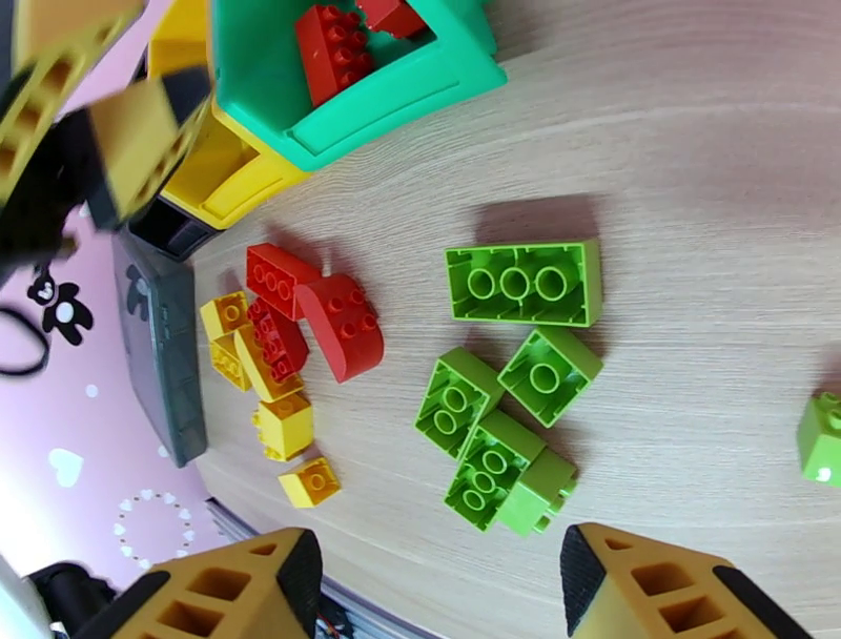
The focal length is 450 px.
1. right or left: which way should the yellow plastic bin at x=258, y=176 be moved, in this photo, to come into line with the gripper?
right
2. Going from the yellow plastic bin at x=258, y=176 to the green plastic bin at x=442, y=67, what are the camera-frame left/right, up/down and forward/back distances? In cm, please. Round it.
right 11 cm, up 1 cm, back 9 cm
